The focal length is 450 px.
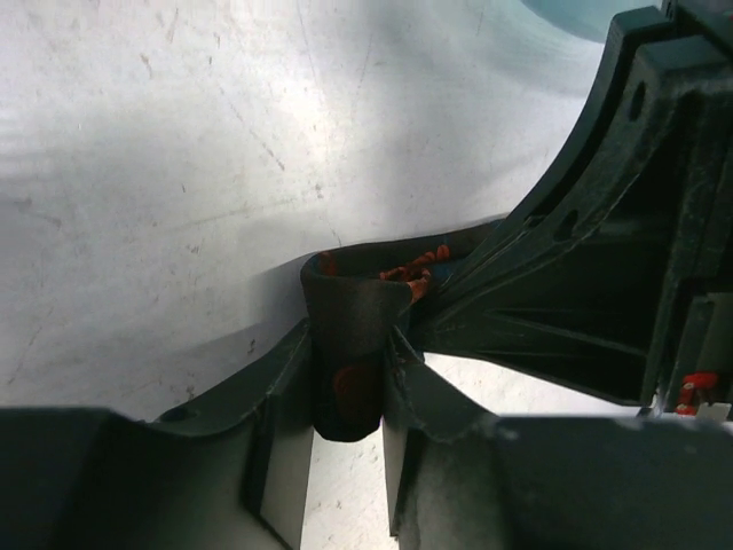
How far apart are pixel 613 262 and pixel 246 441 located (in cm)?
10.5

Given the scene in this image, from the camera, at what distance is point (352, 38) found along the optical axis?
0.534ft

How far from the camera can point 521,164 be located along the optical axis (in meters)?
0.26

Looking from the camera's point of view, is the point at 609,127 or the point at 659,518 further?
the point at 609,127

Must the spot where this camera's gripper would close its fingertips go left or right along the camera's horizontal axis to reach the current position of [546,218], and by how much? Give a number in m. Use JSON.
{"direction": "right", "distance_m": 0.056}

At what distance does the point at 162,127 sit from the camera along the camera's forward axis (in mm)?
120

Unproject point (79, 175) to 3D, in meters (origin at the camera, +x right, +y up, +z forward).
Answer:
(-0.068, 0.025, 0.107)

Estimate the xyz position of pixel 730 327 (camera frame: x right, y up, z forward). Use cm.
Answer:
(8.8, -1.1, 10.7)

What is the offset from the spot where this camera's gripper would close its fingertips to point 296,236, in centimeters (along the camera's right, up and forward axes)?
(-1.8, 3.2, 0.4)

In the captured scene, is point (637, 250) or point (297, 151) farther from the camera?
point (297, 151)

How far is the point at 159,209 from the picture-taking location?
0.397 ft

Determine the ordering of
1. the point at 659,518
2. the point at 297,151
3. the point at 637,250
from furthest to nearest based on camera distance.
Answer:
the point at 297,151 → the point at 637,250 → the point at 659,518

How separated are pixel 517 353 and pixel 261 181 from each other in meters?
0.10

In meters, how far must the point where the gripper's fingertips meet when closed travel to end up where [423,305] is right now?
0.03

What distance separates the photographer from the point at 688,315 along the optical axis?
0.350 ft

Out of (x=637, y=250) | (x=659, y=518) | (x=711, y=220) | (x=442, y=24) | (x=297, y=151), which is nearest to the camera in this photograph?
(x=659, y=518)

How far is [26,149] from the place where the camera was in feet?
0.33

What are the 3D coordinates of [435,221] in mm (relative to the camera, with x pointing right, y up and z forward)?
(33, 27, 207)

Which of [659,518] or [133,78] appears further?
[133,78]

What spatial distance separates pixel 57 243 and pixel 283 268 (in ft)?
0.21

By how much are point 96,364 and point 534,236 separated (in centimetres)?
12.1

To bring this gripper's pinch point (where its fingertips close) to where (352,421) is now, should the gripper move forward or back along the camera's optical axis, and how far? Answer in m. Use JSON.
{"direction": "back", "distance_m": 0.020}

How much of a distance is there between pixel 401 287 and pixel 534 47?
8.17 inches

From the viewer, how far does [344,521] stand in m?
0.18

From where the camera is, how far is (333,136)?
0.16 meters

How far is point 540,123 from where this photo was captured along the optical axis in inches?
10.70
